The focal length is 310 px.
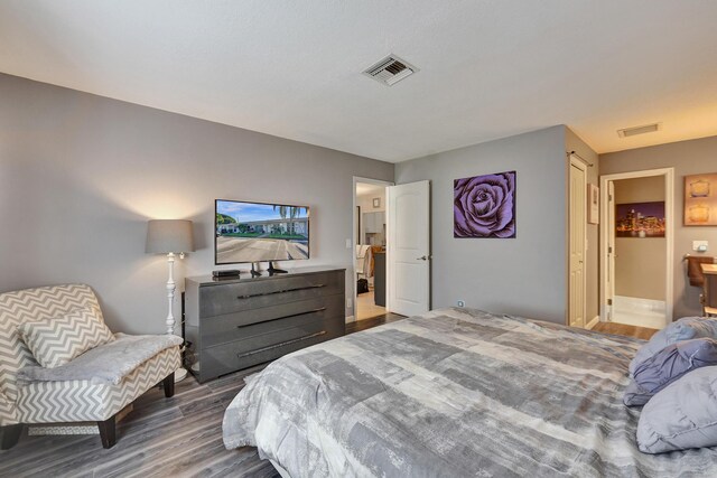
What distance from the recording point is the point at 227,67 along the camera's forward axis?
2.18 meters

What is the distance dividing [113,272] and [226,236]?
0.97 m

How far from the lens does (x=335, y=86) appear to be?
2453mm

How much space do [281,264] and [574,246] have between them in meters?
3.43

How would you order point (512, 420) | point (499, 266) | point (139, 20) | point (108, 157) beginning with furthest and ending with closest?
point (499, 266)
point (108, 157)
point (139, 20)
point (512, 420)

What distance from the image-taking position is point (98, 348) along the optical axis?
81.8 inches

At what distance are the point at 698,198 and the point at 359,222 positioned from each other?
239 inches

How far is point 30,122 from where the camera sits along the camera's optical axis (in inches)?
91.4

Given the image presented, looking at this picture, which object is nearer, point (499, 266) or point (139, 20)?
point (139, 20)

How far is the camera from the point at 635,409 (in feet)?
3.81

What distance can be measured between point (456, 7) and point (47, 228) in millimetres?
3231

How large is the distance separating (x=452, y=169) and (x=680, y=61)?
236 cm

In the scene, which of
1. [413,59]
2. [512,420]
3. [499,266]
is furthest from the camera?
[499,266]

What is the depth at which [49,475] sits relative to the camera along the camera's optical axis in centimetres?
163

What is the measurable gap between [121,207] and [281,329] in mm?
1816

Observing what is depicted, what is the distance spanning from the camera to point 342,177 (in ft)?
14.2

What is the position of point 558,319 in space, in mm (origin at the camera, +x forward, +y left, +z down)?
(3277, -2142, 864)

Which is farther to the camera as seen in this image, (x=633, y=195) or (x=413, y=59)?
(x=633, y=195)

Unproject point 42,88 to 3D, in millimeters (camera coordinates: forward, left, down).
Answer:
(2365, 2447, -1161)

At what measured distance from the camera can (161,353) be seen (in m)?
2.25

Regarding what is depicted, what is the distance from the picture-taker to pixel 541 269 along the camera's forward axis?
11.2 ft

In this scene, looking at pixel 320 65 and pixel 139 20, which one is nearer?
pixel 139 20

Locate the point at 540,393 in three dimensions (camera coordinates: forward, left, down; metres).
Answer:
(1.27, -0.76, 0.64)
